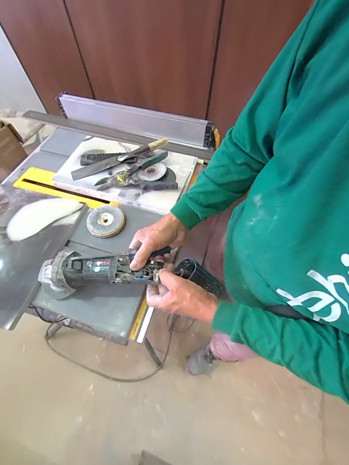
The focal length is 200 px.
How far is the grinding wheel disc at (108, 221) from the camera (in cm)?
57.5
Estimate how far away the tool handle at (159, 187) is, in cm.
60.3
